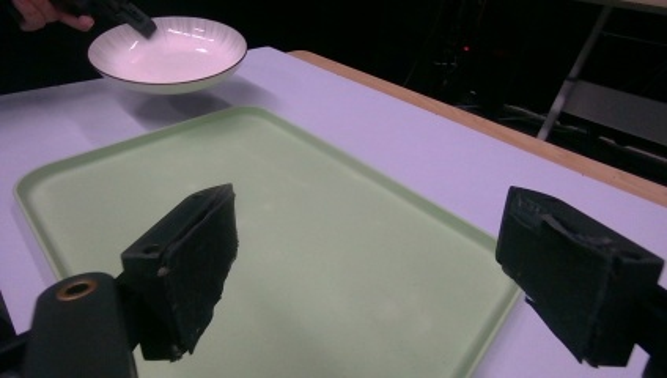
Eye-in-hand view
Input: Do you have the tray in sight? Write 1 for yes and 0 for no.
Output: 1
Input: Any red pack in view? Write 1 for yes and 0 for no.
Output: 0
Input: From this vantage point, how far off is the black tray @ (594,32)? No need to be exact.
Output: This image doesn't seem to have a black tray in it.
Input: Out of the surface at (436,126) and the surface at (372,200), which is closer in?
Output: the surface at (372,200)
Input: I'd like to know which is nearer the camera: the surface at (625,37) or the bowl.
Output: the bowl
